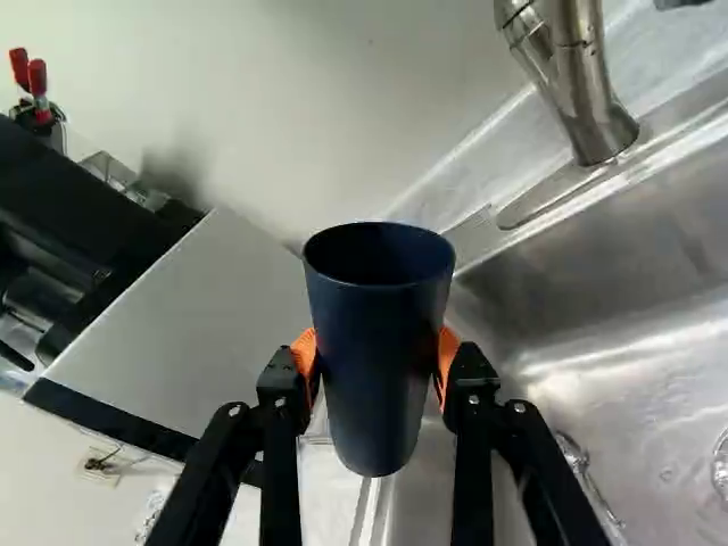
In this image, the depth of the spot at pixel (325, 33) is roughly 34.7 cm.
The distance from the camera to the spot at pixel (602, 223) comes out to 28.4 cm.
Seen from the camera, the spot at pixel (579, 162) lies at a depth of 29.0 cm.
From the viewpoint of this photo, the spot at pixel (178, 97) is 44.7 cm away.
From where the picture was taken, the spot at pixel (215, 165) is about 52.8 cm away.
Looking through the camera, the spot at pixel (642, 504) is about 25.9 cm away.
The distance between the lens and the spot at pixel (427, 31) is 32.4 cm.
